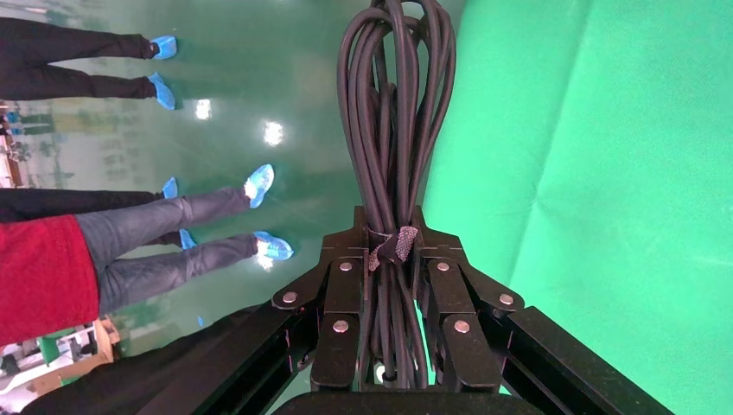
1. Has the spot seen at (x=396, y=245) got more than 6 cm of space between it and the camera? (yes/no)
yes
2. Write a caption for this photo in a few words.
Gripper holding a bundled dark cable
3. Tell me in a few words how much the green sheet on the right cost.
Can't tell from the photo.
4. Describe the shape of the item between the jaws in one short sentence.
It is gathered into long, narrow loops that are pinched together near the jaws.
5. So how far away from us is pixel (x=638, y=204) in this picture?
30.0 cm
